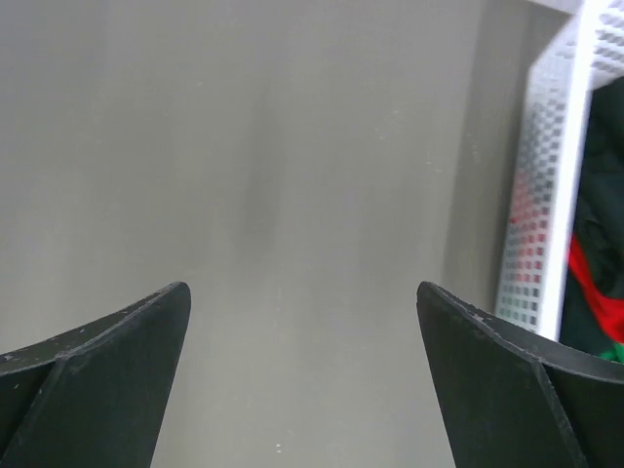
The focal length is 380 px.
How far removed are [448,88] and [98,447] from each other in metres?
0.381

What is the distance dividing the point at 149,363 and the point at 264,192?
0.761 ft

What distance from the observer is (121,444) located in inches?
3.71

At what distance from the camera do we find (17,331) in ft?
0.961

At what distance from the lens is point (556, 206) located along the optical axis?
0.266 meters

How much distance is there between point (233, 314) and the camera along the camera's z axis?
0.322 meters

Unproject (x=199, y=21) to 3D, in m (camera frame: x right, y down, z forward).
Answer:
(-0.097, -0.185, 0.325)

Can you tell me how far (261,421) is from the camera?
12.73 inches

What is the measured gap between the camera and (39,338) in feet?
0.969

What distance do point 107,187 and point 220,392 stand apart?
0.192 meters

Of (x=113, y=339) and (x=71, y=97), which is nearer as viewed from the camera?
(x=113, y=339)

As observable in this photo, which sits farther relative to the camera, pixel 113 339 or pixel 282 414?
pixel 282 414

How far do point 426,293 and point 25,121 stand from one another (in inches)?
13.06

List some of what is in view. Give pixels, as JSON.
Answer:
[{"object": "white plastic mesh basket", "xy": [546, 195]}]

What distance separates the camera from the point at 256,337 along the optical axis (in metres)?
0.325

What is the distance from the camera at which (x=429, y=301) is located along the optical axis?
135 millimetres

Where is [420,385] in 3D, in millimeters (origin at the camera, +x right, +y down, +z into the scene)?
(100, 136, 348)

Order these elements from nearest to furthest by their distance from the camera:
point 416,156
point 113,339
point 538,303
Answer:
point 113,339
point 538,303
point 416,156
